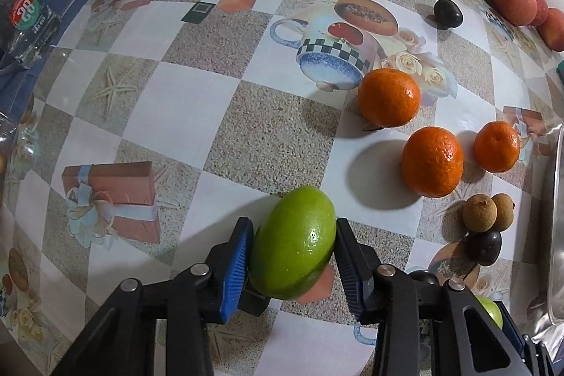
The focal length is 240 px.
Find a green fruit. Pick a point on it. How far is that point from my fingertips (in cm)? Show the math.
Where the fingertips would meet: pixel (289, 223), depth ~ 13.1 cm
Green fruit: pixel (293, 246), depth ~ 9.5 cm
Ahead = object depth - fingertip depth = 9.5 - 13.1 = -3.6 cm
Right of the fingertips ~ 0.2 cm
Down from the fingertips ~ 0.1 cm
Total distance = sqrt(ahead**2 + right**2 + down**2) = sqrt((-3.6)**2 + 0.2**2 + 0.1**2) = 3.6 cm
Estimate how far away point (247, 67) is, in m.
0.150
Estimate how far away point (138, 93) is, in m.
0.144
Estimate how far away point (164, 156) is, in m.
0.136
